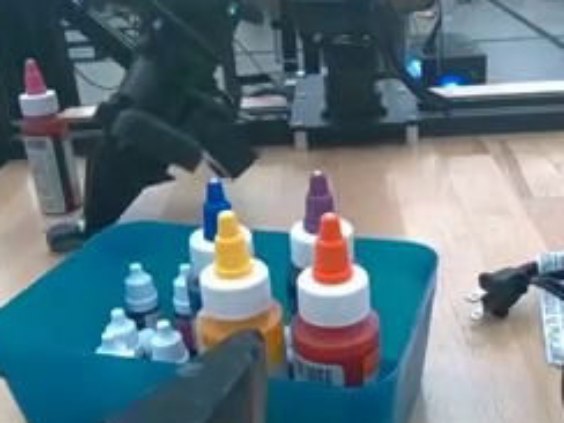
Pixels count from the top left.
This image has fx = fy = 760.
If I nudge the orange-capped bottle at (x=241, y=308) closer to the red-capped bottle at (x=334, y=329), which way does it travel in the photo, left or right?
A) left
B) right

B

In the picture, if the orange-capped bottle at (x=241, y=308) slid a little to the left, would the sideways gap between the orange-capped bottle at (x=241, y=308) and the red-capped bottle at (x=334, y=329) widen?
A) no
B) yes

B

